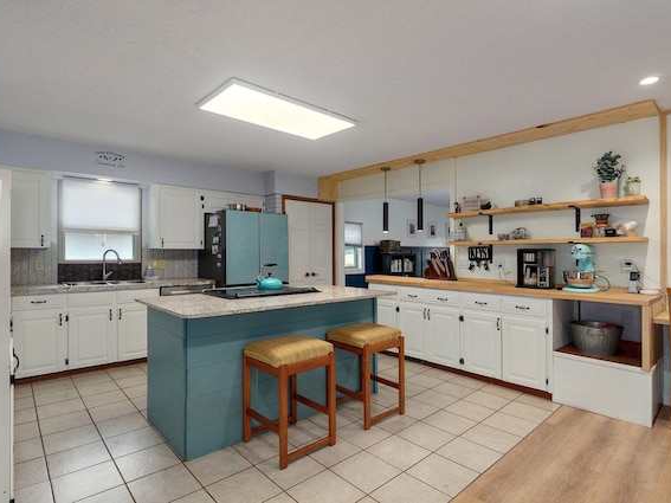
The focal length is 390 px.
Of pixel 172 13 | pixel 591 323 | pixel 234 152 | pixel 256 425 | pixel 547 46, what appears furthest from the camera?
pixel 234 152

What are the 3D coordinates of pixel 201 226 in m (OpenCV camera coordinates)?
(-1.81, -0.34, 5.17)

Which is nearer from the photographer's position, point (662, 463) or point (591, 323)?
point (662, 463)

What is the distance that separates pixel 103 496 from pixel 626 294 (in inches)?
158

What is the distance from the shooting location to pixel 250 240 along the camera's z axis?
5115 mm

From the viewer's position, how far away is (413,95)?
302 cm

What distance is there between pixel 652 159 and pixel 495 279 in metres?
1.78

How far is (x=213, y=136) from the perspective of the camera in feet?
13.1

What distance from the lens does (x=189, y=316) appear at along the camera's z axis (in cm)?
211

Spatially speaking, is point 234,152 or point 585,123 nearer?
point 585,123

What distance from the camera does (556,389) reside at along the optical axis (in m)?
3.41

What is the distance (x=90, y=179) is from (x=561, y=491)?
17.3 ft

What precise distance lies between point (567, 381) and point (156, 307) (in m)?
3.35

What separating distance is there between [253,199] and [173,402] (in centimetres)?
370

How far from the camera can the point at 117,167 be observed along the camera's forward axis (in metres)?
4.50

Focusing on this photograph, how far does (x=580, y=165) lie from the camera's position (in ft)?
12.6

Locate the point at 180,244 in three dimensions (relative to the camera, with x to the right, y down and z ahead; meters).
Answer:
(-2.02, -0.09, 4.97)

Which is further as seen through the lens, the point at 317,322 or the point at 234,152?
the point at 234,152

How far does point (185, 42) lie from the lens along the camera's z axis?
7.26 ft

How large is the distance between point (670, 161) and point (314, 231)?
13.8ft

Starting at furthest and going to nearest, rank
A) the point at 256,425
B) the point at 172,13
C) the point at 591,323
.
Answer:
the point at 591,323 → the point at 256,425 → the point at 172,13

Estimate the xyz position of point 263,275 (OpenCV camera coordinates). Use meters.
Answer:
(-1.00, 0.33, 5.30)

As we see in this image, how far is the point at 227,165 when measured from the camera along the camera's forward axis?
532 centimetres
